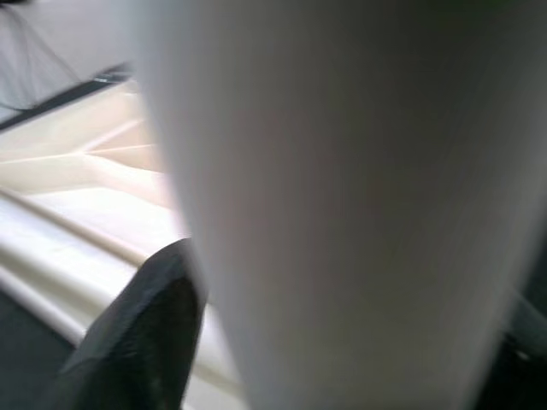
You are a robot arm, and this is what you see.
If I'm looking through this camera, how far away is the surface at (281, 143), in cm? 6.4
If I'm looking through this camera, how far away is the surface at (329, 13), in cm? 5.3
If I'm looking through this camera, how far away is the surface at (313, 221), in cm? 5.6
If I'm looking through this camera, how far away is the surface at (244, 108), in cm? 8.4
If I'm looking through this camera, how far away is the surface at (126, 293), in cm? 7.6
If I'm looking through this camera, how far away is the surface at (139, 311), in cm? 6.1
